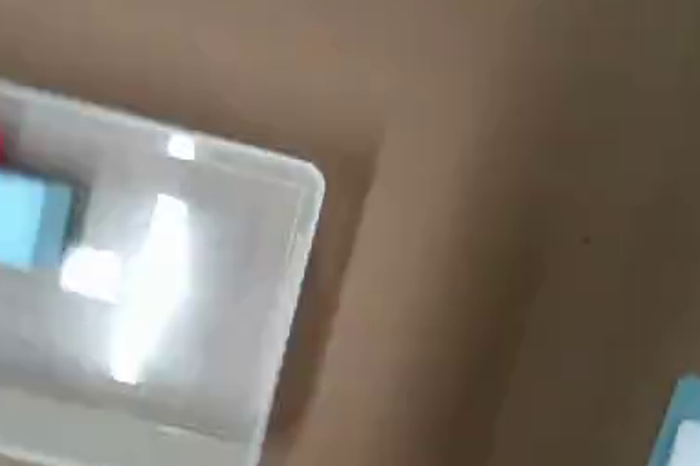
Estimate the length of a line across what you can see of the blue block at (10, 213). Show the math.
Actual size ~ 6.5 cm
Opposite edges: (1, 263), (19, 173)
Size in pixels = sqrt((19 - 1)**2 + (263 - 173)**2) = 92 px
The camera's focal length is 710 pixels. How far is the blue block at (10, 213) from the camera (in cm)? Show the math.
Distance from the camera = focal length * actual size / size in pixels = 710 * 6.5 / 92 = 50.2 cm
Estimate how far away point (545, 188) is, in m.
0.55
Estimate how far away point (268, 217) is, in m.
0.56
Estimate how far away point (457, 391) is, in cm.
58.1
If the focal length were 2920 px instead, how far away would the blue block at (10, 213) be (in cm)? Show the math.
Distance from the camera = focal length * actual size / size in pixels = 2920 * 6.5 / 92 = 206.3 cm
